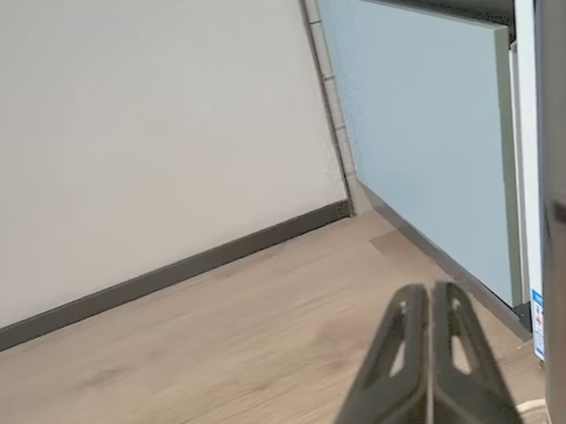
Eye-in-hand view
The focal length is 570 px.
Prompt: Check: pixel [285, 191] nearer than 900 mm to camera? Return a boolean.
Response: false

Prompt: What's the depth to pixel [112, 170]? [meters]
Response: Its depth is about 1.234 m.

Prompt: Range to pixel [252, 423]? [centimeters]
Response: Somewhere near 83.1 cm.

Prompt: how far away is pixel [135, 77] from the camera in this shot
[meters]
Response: It's 1.170 m away.

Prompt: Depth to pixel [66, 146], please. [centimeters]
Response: Around 120.1 cm.

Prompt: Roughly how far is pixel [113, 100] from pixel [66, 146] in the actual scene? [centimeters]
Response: I'd say 12.4 cm.

